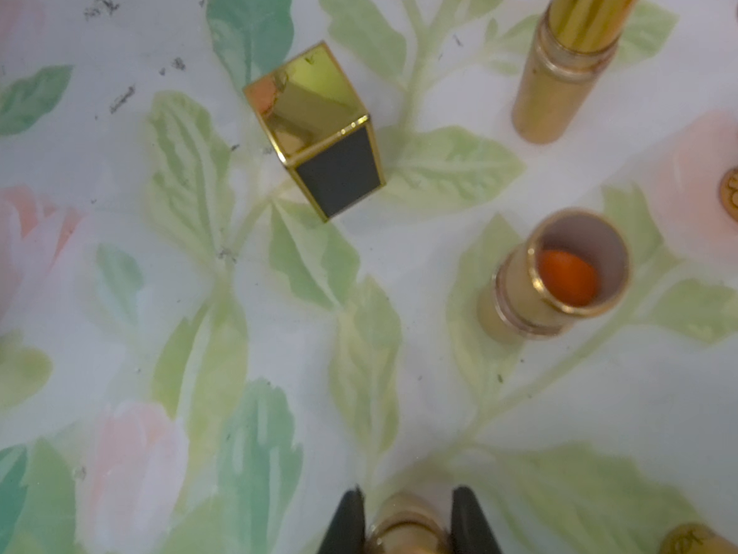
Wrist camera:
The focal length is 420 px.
Can you estimate how far the surface at (535, 454) is from the surface at (197, 378) (metres)? Reply in plain English.
Somewhere around 0.098 m.
What's the z-distance of the surface at (651, 294) from the camera (metres)? Reply in plain English.
Estimated at 0.115 m.
Camera distance of the surface at (197, 378) (metres)? Reply in plain English.
The surface at (197, 378) sits about 0.129 m away.
What's the z-distance of the surface at (256, 254) from the camera (metres)? Reply in plain English.
Estimated at 0.133 m.
At what distance from the camera does the surface at (530, 435) appear (metres)? Reply in plain English.
The camera is 0.113 m from the surface at (530, 435).
How far away from the viewer does the surface at (535, 454) sit (metres)? Reply in plain English.
Somewhere near 0.112 m.
How far away does the surface at (139, 398) sit from the point where this was shot (metres)? Reply in plain English.
Looks like 0.130 m.
